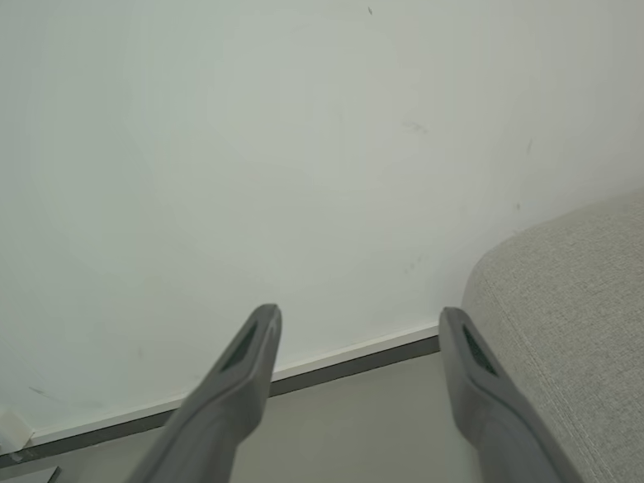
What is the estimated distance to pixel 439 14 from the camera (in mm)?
557

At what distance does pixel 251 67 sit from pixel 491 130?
361 millimetres

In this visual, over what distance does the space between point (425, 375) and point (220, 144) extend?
544 mm

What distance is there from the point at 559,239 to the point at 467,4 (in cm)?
35.9

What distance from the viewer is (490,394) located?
7.1 cm

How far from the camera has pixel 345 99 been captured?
1.999ft

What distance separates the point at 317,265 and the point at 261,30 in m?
0.359

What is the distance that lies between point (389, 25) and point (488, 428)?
1.960ft

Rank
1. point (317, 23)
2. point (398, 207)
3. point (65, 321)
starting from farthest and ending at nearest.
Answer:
point (65, 321)
point (398, 207)
point (317, 23)

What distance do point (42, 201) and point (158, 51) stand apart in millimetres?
319

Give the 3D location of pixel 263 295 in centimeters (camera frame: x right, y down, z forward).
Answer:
(-10.8, 9.9, 74.9)

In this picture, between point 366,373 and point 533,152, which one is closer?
point 533,152

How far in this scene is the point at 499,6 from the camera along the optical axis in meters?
0.547

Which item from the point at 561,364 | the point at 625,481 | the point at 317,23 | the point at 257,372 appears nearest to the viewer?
the point at 257,372

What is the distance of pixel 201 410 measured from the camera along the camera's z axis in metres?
0.074

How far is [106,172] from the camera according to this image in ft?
2.214

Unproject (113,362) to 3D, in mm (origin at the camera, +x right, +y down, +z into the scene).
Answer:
(-427, 247, 837)

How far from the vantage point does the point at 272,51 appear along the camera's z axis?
592 mm

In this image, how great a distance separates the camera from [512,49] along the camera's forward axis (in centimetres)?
56.6

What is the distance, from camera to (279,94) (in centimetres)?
61.3

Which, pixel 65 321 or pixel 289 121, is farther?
pixel 65 321

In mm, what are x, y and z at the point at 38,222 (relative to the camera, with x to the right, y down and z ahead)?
(-472, -30, 716)

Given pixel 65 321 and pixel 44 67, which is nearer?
pixel 44 67
